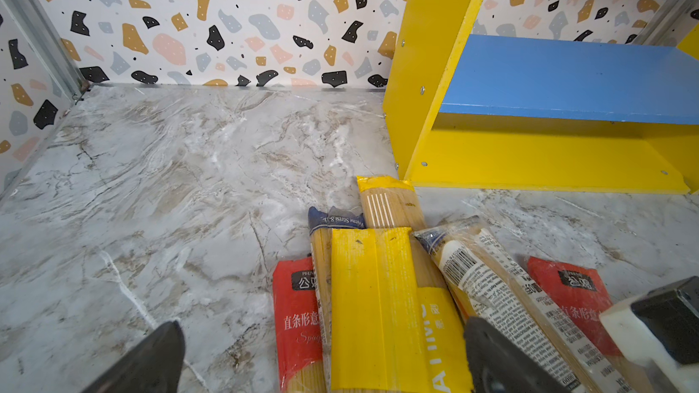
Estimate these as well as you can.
Looking down the gripper's axis, the fingertips are behind the red pack at (572, 284) by 178 millimeters.
The sideways correction needed to align the end effector with the red pack at (572, 284) is 289 millimeters right.
The gripper's remaining advance to be level with the blue board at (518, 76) is 346 millimeters.
The off-center distance of the blue board from the gripper centerline is 272 millimeters right.
In the gripper's camera frame, the direction toward the blue board is up.
